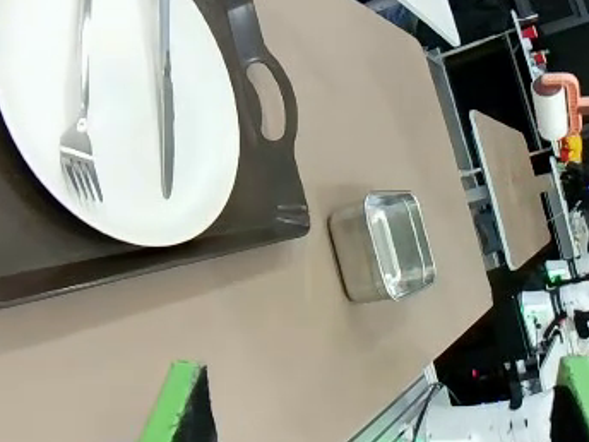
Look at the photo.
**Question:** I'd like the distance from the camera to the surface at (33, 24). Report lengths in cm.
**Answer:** 38.4 cm.

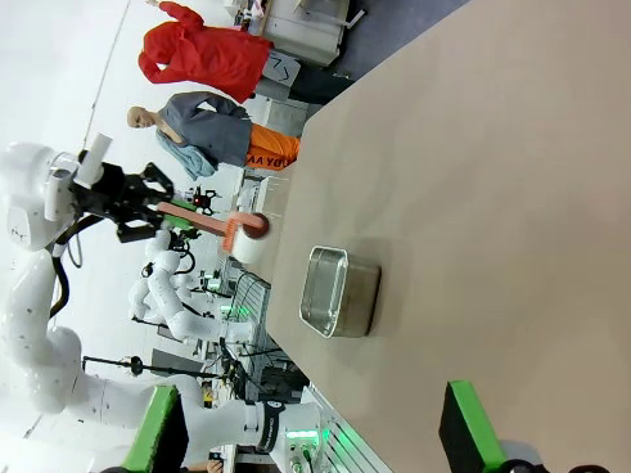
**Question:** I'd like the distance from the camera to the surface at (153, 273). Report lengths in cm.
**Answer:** 225.4 cm.

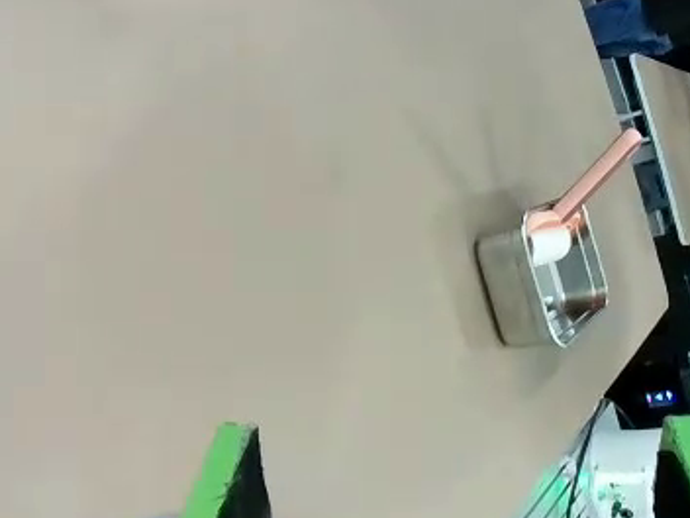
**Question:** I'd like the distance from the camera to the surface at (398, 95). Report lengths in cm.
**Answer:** 58.6 cm.

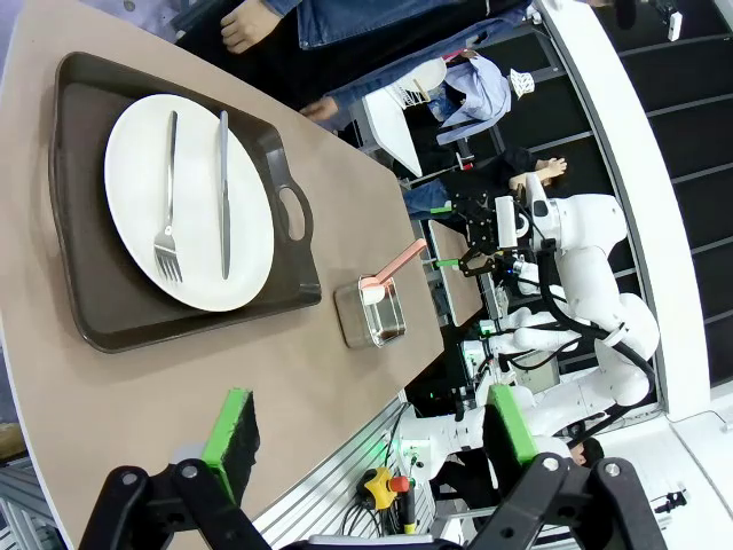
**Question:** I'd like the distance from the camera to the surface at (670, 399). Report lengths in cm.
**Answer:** 365.4 cm.

